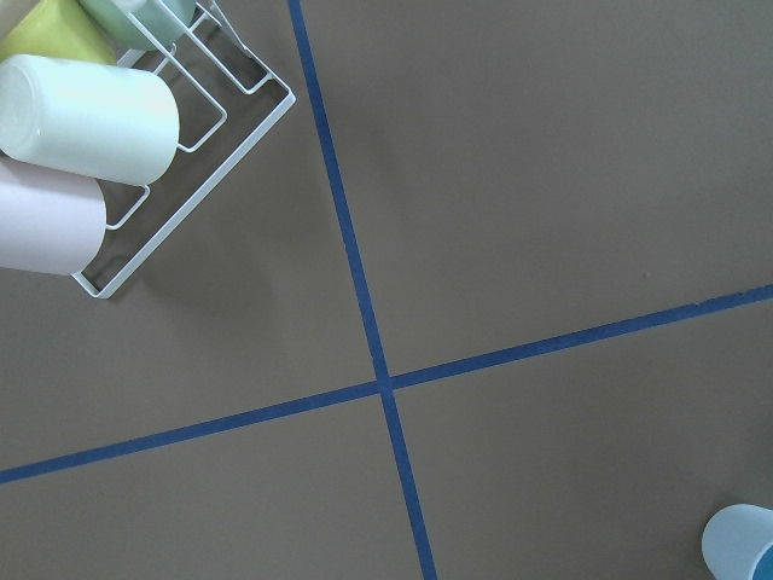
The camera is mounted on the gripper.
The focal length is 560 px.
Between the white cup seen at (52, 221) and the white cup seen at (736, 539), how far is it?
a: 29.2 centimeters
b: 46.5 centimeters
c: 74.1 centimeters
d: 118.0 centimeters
b
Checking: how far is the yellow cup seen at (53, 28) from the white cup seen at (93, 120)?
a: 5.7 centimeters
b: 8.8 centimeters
a
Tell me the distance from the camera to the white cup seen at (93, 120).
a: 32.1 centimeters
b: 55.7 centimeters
a
